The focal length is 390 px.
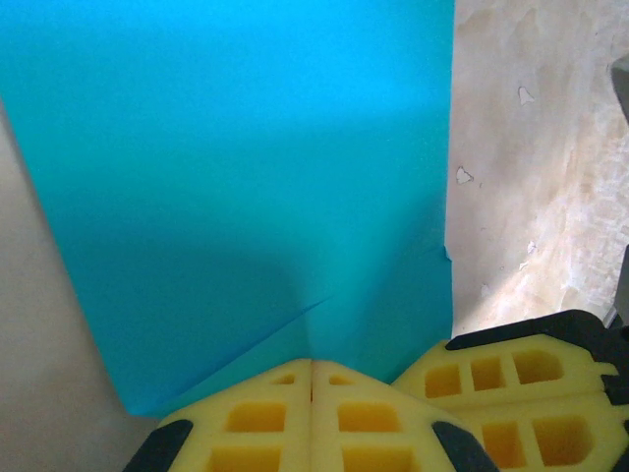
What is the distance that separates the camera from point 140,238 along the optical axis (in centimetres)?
6.2

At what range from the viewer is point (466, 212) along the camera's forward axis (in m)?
0.136

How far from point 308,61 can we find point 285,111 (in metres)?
0.012

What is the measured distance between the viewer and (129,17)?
56 millimetres

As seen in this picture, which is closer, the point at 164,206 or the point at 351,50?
the point at 164,206

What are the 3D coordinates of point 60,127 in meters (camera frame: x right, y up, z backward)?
(-0.034, 0.015, -0.052)

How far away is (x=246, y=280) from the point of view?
0.077m

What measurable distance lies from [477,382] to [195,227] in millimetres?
86

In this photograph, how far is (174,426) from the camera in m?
0.063

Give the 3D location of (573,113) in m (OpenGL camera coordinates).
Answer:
(0.133, 0.063, -0.192)

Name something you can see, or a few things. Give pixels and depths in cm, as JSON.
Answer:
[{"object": "tabletop", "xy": [531, 147], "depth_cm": 16.4}]

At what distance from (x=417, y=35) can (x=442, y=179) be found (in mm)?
41

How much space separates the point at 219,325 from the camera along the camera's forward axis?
0.075 metres

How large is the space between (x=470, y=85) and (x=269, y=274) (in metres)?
0.092

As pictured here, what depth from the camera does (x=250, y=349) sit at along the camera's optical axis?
0.081 m

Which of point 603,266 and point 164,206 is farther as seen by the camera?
point 603,266

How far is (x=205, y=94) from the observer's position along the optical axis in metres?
0.065

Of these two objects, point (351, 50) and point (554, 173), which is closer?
point (351, 50)
